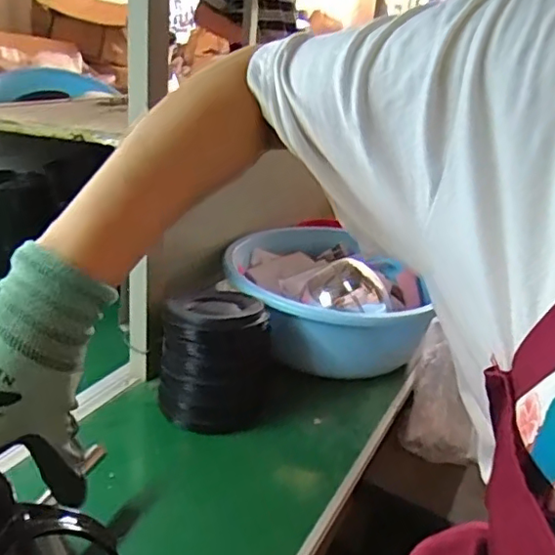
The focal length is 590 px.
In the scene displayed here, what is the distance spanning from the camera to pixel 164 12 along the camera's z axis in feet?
2.286

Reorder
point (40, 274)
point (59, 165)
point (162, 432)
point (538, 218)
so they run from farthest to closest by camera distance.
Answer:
1. point (59, 165)
2. point (162, 432)
3. point (40, 274)
4. point (538, 218)

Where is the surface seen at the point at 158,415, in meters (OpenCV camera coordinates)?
(-0.158, 0.183, 0.787)

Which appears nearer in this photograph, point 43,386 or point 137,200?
point 43,386

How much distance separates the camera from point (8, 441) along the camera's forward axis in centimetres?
32.0

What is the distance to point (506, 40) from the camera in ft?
0.933

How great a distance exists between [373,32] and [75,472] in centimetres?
32.1

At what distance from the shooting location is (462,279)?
0.337 m

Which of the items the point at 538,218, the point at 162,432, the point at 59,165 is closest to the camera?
the point at 538,218

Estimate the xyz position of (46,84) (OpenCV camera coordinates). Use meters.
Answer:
(-0.630, -0.526, 1.618)

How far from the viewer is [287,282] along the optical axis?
1.019 metres

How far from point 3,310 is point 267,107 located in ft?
0.672

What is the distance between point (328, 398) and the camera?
854mm

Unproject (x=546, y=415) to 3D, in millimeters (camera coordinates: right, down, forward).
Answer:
(124, 63, 272)

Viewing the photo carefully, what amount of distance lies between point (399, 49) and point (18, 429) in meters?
0.299

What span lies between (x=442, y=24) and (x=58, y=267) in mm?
243

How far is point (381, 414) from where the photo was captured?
0.827m

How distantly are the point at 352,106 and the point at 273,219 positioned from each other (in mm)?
820

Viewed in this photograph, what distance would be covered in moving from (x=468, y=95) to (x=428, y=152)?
1.57 inches

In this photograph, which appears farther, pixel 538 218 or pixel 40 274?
pixel 40 274

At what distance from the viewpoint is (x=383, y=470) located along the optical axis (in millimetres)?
908

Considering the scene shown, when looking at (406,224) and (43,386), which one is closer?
(43,386)

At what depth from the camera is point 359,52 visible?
0.357 m
